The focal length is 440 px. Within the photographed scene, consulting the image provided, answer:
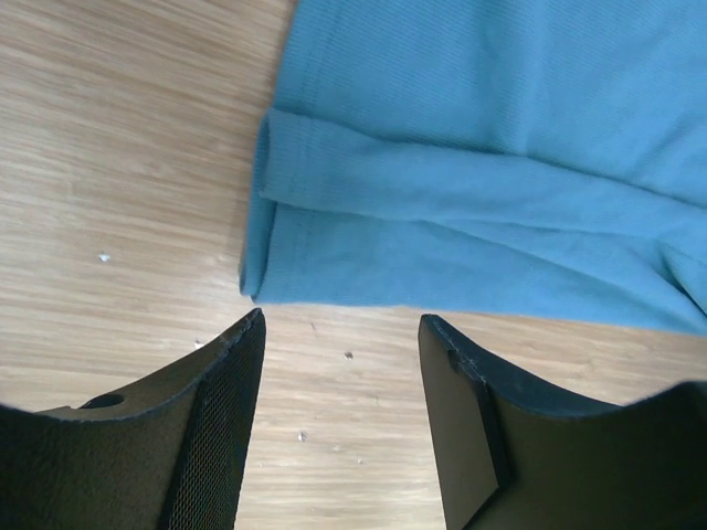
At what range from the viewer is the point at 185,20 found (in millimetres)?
154

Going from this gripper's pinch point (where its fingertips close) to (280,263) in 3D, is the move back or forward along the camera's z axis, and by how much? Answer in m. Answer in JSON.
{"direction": "forward", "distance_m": 0.031}

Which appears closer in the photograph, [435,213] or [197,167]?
[197,167]

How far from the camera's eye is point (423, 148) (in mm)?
189

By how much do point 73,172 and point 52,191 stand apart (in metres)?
0.01

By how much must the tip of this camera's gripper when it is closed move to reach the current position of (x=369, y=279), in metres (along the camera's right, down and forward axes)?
(0.010, -0.012, 0.057)

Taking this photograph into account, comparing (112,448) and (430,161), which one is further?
(430,161)

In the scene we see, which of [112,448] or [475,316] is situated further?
[475,316]

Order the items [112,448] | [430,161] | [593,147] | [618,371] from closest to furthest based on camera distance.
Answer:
[112,448] < [430,161] < [593,147] < [618,371]

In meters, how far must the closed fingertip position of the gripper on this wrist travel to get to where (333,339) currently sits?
0.08

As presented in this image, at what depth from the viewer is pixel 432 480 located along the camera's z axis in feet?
0.95

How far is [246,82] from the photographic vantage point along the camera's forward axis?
0.17 m

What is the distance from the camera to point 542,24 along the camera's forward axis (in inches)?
7.57

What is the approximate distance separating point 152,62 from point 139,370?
0.13m

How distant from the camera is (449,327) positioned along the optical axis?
0.13 m

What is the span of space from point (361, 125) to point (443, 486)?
5.49 inches

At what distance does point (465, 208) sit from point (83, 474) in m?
0.18

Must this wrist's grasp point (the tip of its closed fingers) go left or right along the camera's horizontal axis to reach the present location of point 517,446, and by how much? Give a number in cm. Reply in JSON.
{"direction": "right", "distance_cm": 2.8}

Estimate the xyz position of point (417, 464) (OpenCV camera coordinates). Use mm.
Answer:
(40, 127, 278)

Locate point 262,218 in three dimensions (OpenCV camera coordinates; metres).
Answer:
(-0.038, -0.020, 0.178)

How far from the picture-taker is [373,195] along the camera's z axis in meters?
0.18

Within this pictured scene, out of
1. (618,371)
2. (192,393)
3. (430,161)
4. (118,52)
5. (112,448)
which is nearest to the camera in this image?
(112,448)

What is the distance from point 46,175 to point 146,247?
43mm

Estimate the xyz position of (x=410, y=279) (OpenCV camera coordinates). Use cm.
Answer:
(2.8, 0.6, 21.8)

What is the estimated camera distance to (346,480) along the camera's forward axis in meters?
0.27

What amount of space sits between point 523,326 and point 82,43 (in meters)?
0.25

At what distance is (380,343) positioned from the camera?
0.765 feet
